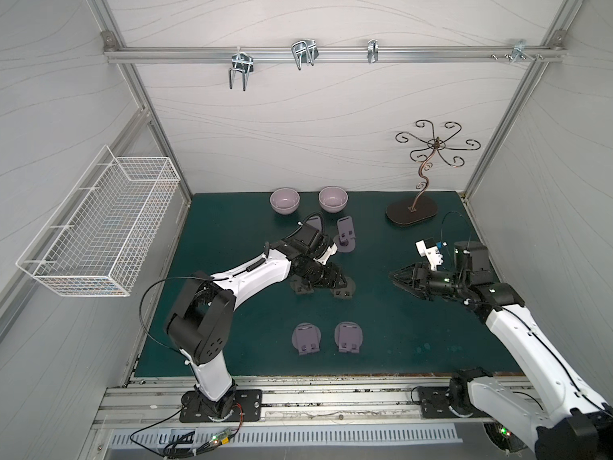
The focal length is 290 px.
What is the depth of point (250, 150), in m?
1.10
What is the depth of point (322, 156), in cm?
114.8
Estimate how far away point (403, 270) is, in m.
0.72
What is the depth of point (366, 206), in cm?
116.7
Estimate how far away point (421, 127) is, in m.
1.00
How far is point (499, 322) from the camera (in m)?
0.52
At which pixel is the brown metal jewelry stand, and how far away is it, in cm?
(411, 211), 117.2 cm
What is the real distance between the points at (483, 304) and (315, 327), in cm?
47.6
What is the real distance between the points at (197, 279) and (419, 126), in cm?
86.0
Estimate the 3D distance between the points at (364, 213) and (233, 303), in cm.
80.9
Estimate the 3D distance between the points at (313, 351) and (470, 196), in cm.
92.5
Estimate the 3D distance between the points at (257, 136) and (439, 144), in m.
0.63
